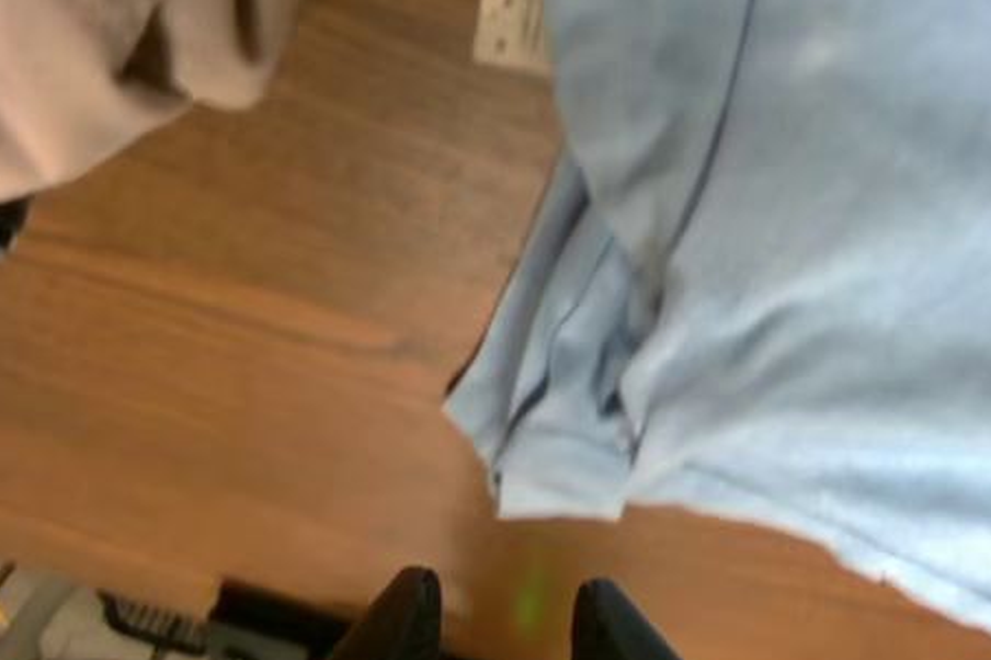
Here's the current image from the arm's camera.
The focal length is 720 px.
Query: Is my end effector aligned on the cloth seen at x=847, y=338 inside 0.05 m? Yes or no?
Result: no
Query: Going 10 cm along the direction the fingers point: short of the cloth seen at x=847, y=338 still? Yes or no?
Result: no
